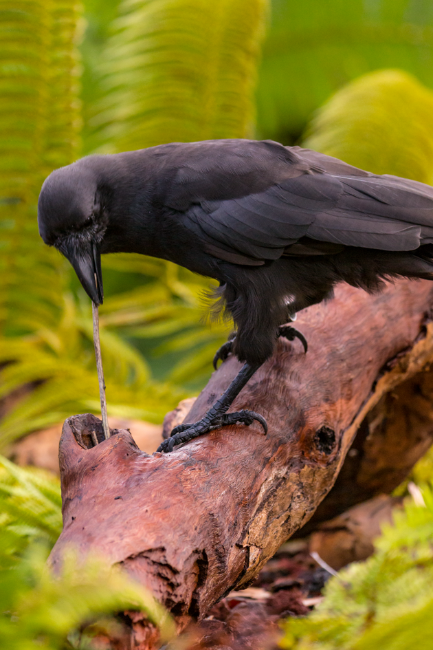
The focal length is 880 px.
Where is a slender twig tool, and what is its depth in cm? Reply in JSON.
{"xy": [100, 369], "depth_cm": 60.1}
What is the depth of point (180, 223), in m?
0.648
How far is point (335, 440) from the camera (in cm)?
64.5
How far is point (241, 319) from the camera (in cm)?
64.7
